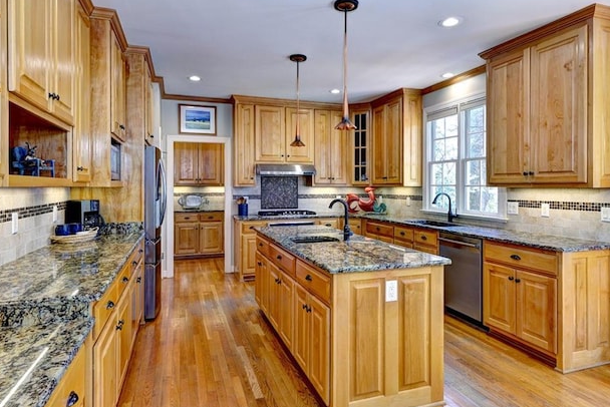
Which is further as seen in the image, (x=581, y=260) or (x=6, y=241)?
(x=581, y=260)

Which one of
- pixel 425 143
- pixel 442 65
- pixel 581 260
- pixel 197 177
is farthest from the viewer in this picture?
pixel 197 177

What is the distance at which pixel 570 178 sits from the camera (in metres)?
2.95

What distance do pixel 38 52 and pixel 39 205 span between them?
3.99 ft

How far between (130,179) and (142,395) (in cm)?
196

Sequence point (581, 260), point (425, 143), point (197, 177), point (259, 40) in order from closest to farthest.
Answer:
point (581, 260)
point (259, 40)
point (425, 143)
point (197, 177)

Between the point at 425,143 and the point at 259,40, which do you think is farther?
the point at 425,143

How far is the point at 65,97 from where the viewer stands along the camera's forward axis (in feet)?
7.27

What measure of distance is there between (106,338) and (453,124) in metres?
4.28

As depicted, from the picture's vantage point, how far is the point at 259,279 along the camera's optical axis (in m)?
3.88

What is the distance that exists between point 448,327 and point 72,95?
354cm

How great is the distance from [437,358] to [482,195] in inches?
98.9

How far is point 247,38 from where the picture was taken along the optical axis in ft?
11.1

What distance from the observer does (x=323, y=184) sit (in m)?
6.16

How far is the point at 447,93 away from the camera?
4728 mm

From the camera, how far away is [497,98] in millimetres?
3607

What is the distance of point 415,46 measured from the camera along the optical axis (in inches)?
141

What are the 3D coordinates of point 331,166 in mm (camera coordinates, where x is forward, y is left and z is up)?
(6154, -424, 584)

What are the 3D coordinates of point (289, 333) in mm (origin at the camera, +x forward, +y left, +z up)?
(2841, 114, -955)

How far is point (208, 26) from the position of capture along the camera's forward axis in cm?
313

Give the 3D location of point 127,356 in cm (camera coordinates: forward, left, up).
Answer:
(256, 117, -101)

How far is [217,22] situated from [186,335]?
2.65 m

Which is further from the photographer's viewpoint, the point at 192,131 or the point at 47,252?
the point at 192,131
